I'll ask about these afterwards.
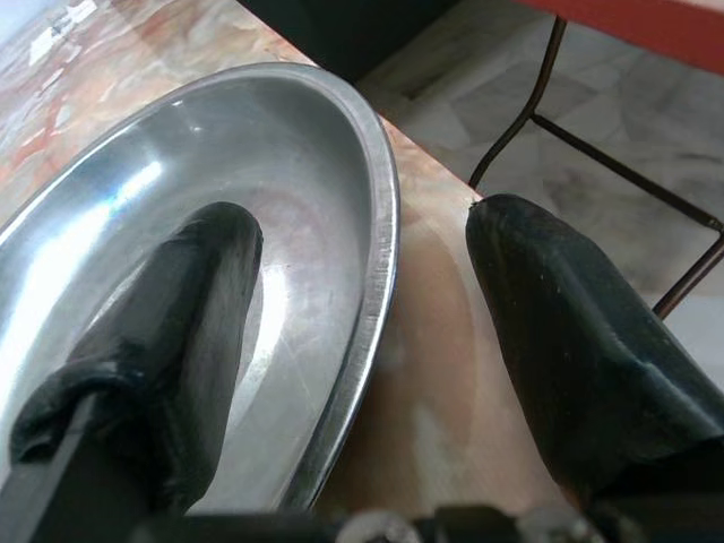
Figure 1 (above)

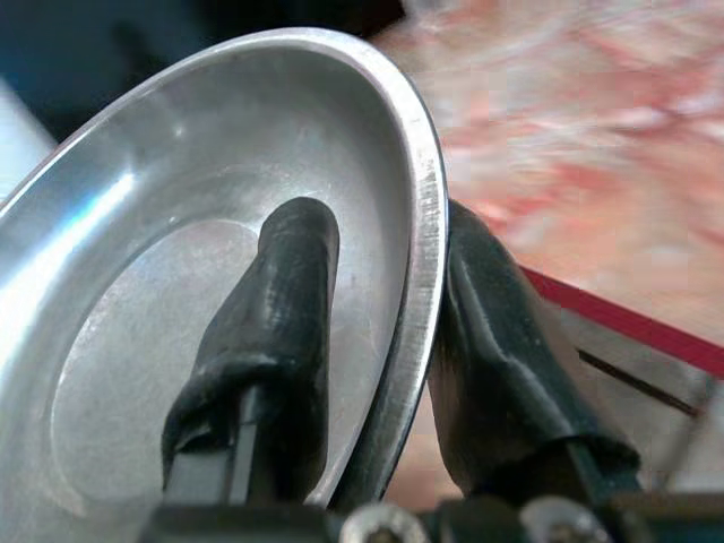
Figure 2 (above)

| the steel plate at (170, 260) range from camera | 164 millimetres |
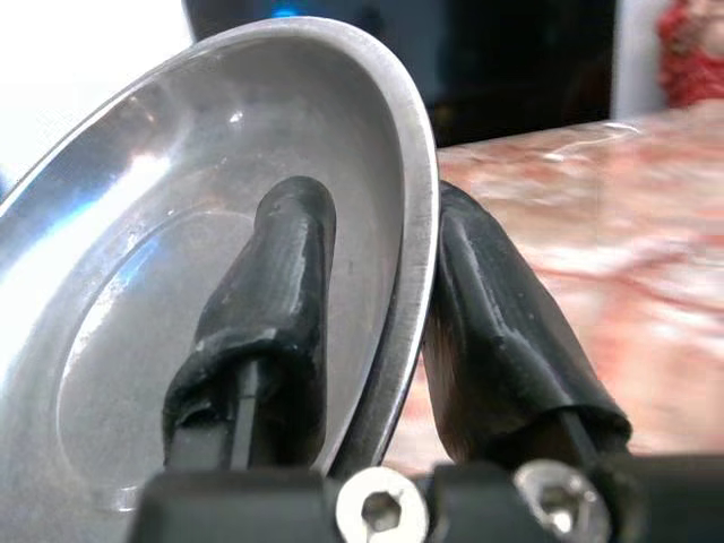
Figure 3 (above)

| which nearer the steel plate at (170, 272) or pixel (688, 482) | pixel (688, 482) |
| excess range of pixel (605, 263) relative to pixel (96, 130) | 206 millimetres |
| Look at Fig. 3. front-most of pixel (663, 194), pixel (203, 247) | pixel (203, 247) |
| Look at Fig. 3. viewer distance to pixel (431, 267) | 68 millimetres |
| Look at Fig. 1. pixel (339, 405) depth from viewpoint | 80 millimetres |
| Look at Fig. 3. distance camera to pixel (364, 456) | 64 millimetres |
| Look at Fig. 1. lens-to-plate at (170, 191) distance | 190 millimetres |
